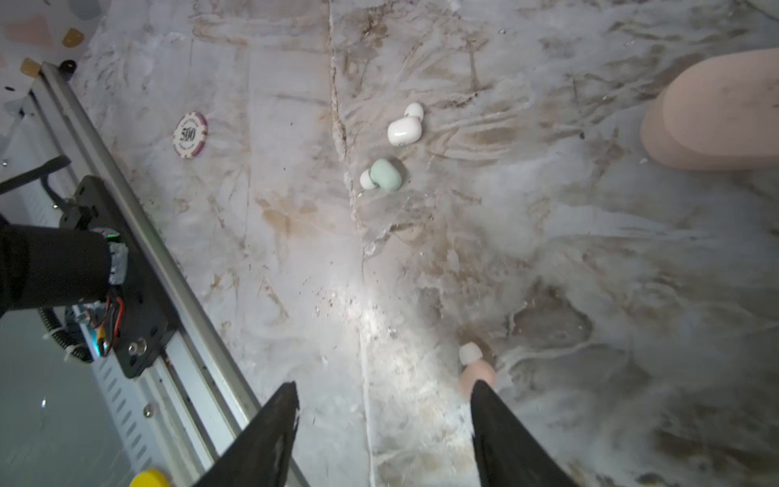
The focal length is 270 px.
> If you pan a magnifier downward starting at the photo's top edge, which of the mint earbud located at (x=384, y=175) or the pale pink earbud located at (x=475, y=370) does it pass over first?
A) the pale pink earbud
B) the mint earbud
B) the mint earbud
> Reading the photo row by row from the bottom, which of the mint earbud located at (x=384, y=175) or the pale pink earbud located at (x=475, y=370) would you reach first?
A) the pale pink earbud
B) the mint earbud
A) the pale pink earbud
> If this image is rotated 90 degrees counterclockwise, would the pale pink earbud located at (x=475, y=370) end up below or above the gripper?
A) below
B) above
B) above
